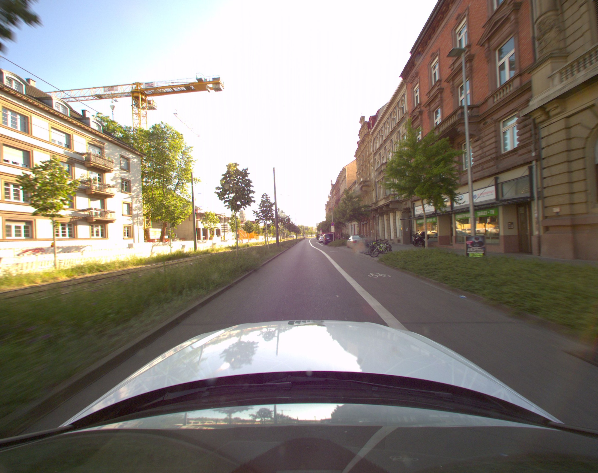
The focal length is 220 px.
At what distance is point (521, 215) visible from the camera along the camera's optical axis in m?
12.0

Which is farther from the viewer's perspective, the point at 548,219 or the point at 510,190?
the point at 510,190

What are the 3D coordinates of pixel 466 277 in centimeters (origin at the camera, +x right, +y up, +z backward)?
(437, -112, -599)

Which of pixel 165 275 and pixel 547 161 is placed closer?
pixel 165 275

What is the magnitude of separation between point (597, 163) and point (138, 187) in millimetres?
44111

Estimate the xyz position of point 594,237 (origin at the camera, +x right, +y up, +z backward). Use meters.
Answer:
(10.49, -0.09, -8.05)

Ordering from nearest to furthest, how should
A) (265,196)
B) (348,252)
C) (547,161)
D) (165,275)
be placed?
1. (165,275)
2. (547,161)
3. (348,252)
4. (265,196)

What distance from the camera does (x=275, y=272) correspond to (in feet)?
32.9

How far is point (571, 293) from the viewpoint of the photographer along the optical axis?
3762mm

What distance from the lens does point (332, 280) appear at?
780cm

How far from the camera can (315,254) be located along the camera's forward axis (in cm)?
1940

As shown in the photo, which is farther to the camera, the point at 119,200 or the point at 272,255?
the point at 119,200

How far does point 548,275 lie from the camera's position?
13.0 ft

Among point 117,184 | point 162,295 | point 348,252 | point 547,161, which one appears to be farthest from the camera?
point 117,184

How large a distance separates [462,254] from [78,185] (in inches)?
782

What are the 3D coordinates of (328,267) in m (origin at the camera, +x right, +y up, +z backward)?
(1.28, -1.57, -11.09)

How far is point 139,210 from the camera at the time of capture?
110ft

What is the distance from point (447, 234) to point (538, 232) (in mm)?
7737

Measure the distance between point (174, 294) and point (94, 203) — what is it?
3091 centimetres

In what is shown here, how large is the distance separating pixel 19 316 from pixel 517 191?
18014mm

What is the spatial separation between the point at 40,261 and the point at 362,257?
1834 cm

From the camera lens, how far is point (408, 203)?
22936 mm

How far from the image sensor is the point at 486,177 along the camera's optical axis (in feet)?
42.3
